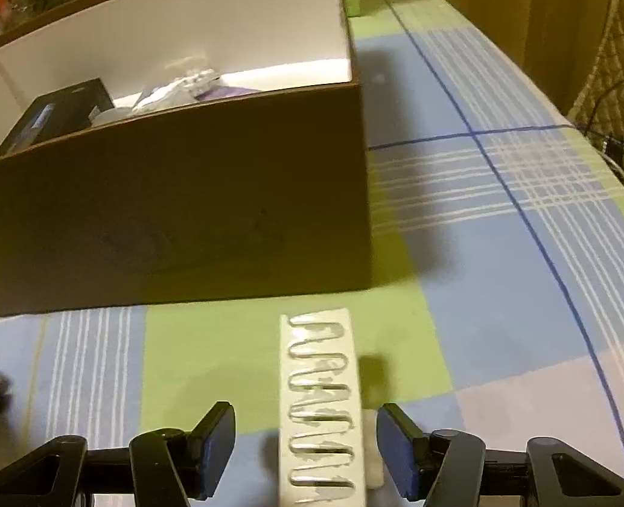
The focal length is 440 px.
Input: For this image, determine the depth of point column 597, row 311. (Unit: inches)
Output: 7.8
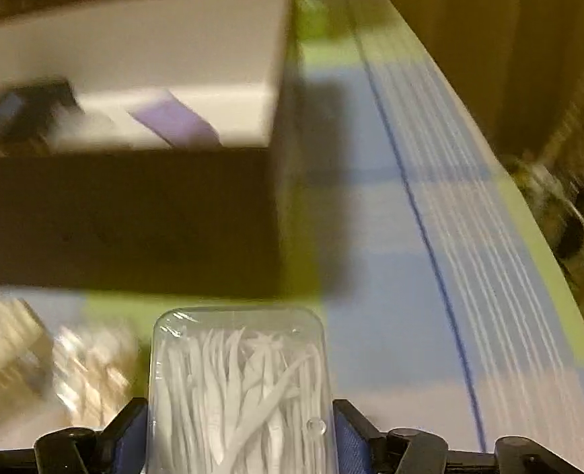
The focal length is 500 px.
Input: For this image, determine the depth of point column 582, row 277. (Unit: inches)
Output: 27.8
